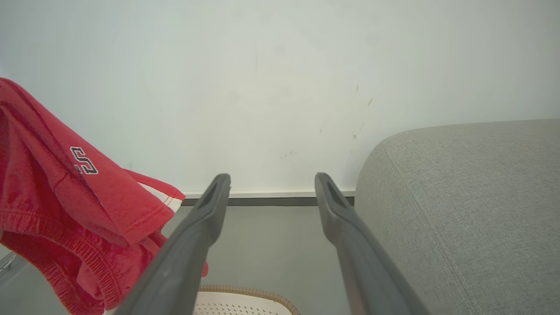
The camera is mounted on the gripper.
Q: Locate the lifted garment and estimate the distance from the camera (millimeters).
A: 66,196, 158 millimeters
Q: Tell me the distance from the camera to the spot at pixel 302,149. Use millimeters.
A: The camera is 606 millimeters from the spot at pixel 302,149.
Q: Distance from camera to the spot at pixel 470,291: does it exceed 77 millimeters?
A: Yes.
